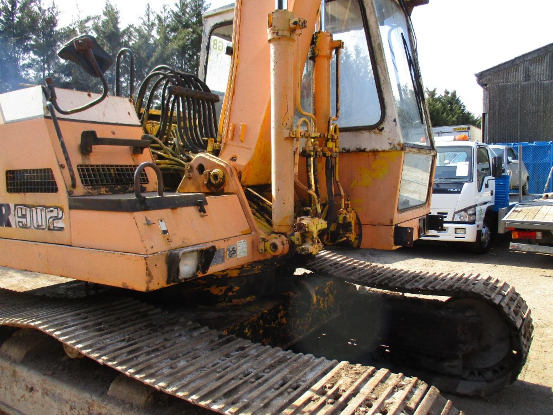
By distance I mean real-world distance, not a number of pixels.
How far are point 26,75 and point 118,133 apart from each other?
802 inches

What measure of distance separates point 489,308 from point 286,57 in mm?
2358

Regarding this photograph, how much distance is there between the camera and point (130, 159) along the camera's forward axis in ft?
9.96

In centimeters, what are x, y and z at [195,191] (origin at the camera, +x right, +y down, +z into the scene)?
(-50, -10, 303)

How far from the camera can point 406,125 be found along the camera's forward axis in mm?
3518

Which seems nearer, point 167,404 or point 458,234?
point 167,404

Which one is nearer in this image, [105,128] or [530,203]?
[105,128]

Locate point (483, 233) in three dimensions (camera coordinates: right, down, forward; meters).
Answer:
(3.74, 0.46, 8.81)

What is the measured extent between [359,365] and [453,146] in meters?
7.68

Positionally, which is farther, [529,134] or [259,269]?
[529,134]

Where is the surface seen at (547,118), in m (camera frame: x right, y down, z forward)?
(10.28, -3.40, 18.53)

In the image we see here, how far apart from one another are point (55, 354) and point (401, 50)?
318 cm

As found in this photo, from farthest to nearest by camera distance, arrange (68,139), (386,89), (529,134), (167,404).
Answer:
(529,134)
(386,89)
(68,139)
(167,404)

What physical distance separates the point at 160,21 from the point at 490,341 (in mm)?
30051

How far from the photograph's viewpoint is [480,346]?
3602 mm

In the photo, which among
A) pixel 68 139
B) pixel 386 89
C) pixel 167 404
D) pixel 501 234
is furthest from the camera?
pixel 501 234

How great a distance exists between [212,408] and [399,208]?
2.01 metres

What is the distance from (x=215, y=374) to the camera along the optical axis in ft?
6.98

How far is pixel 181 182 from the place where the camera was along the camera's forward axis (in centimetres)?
309

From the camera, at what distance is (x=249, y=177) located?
3066mm

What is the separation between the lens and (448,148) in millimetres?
9172

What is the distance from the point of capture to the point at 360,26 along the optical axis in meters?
3.38

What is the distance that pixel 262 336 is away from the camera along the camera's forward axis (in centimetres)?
311
